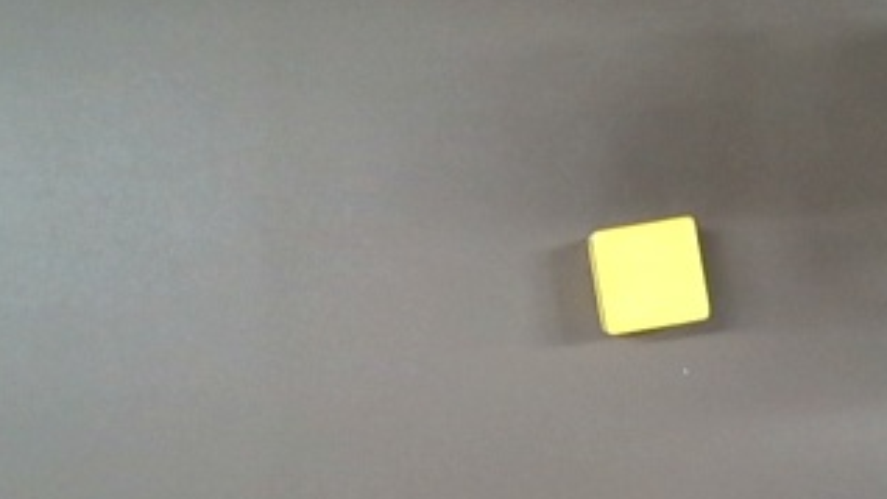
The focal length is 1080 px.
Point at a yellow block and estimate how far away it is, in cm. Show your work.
Location: (648, 271)
Opposite edges: (594, 285), (701, 267)
Size in the image = sqrt((701 - 594)**2 + (285 - 267)**2) = 109 px
Real size ~ 5.2 cm
Distance from the camera = focal length * real size / size in the image = 1080 * 5.2 / 109 = 51.5 cm
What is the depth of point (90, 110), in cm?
55.4
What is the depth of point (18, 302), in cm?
55.6
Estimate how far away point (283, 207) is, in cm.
55.8
